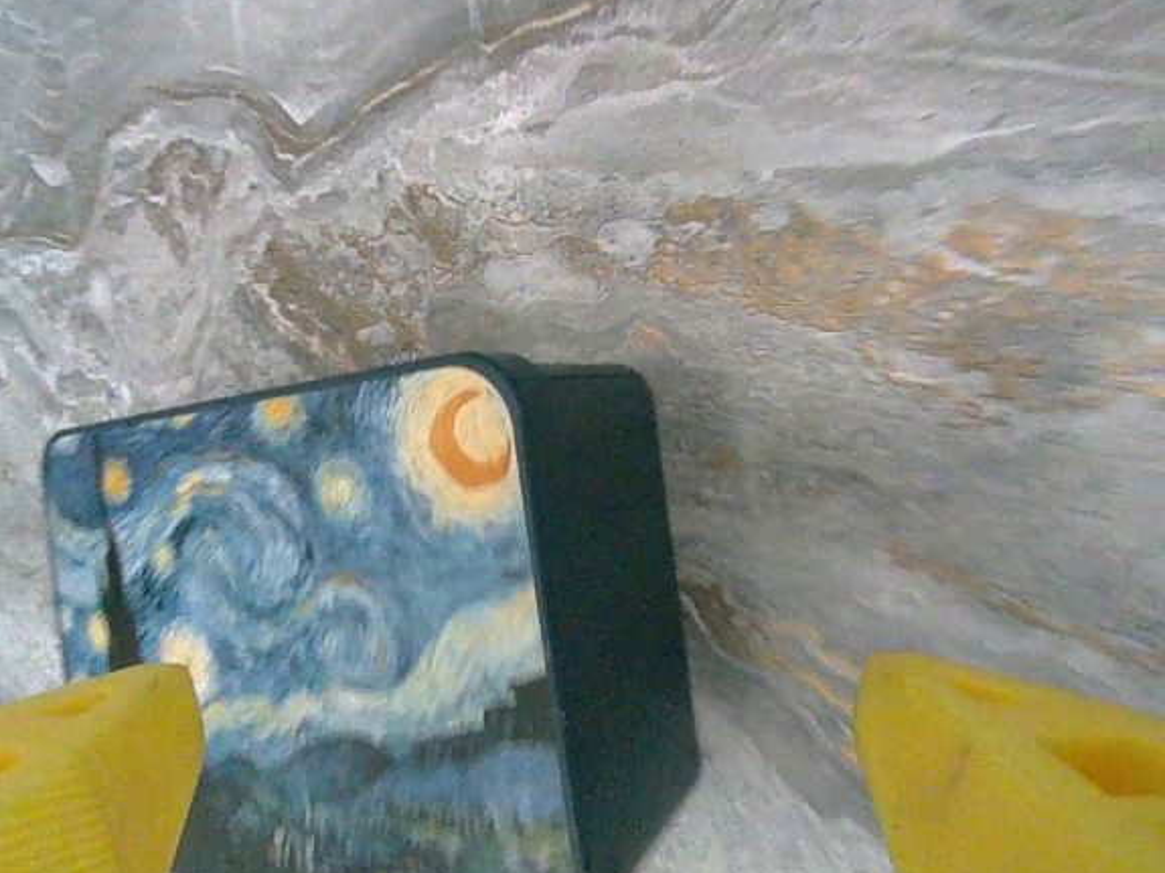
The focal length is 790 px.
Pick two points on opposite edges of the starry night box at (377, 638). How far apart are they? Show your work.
Real span ≈ 18.3 cm
Edges: (67, 678), (678, 600)
Span in pixels = √((678 − 67)² + (678 − 600)²) = 616 px
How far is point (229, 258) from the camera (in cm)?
30.2
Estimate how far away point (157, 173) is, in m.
0.322
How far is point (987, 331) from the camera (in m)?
0.177
